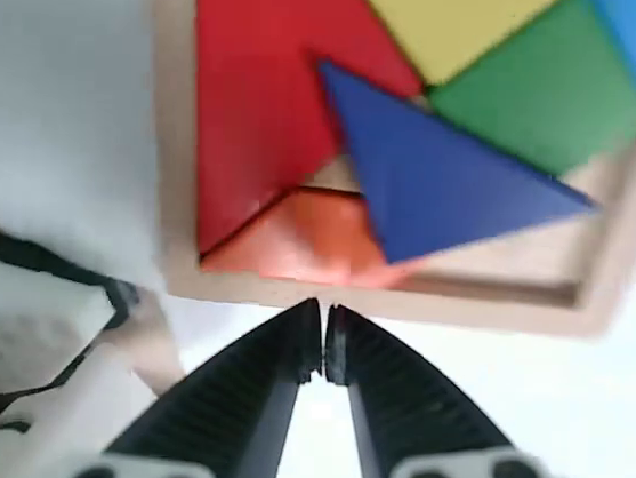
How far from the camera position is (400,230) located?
12.3cm

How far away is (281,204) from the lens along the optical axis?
0.414ft

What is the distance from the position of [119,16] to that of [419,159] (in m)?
0.074

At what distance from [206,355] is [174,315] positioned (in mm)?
17

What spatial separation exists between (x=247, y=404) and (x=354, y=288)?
0.053 meters

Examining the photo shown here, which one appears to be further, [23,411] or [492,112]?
[23,411]

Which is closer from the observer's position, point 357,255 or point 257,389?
point 257,389

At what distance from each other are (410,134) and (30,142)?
9.6cm

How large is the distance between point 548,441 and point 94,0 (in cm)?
18.5

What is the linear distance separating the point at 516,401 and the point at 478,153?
94mm

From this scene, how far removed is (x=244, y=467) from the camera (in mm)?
82

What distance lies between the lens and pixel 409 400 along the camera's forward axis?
9.1 centimetres

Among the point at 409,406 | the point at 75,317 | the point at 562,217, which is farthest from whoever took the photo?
the point at 75,317

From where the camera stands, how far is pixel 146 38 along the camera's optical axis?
0.389ft

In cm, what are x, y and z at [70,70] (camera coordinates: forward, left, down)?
(12.4, 5.8, -4.0)

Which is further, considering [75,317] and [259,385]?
[75,317]

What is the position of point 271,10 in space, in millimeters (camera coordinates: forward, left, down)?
(106, 9, -46)

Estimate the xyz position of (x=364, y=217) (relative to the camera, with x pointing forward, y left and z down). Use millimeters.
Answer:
(126, -11, -5)

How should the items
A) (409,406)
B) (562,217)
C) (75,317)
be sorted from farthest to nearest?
(75,317), (562,217), (409,406)

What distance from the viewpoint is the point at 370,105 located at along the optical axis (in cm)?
11.0

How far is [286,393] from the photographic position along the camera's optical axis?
110 millimetres

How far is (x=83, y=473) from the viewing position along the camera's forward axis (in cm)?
7.5

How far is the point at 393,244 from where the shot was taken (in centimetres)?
12.5
